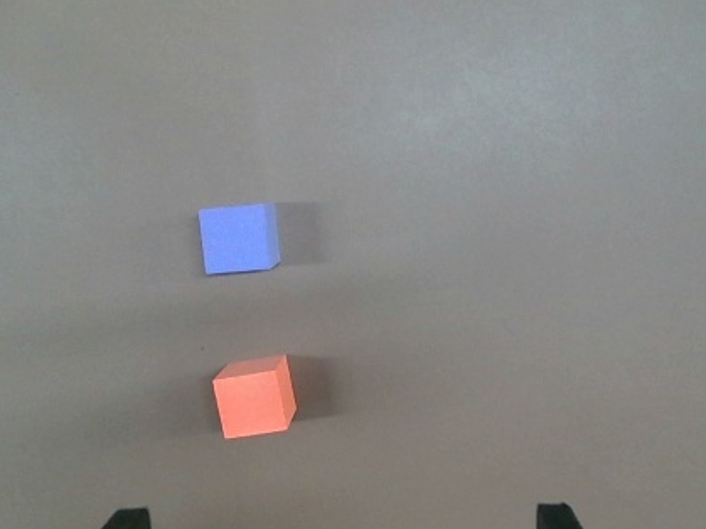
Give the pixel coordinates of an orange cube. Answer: <255, 396>
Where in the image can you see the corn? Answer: I can't see the corn here.
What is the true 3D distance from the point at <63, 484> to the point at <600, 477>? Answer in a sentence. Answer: It comes to 0.583 metres.
